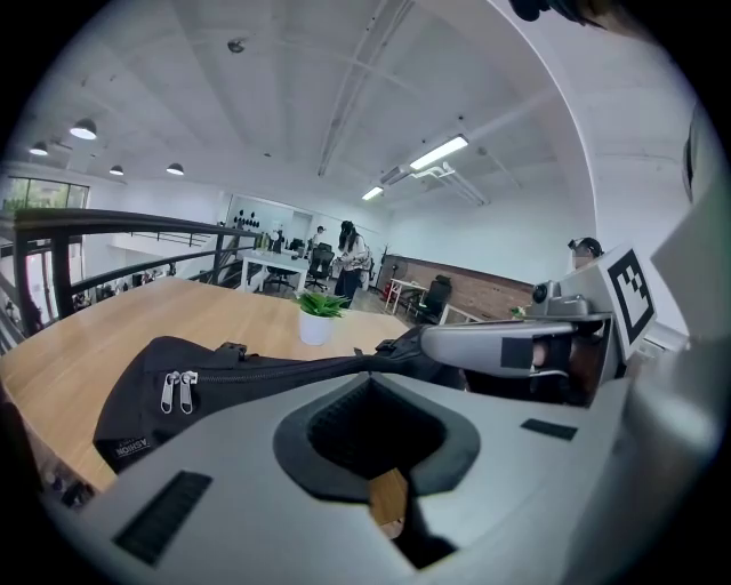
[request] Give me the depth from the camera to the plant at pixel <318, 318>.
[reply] around 0.43 m
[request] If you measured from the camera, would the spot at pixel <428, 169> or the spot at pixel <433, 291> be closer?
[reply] the spot at pixel <428, 169>
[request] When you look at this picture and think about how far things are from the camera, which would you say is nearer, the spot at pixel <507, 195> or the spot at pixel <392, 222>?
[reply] the spot at pixel <507, 195>
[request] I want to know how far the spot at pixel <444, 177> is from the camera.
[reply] around 2.49 m
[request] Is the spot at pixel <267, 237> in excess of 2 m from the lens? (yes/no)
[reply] yes
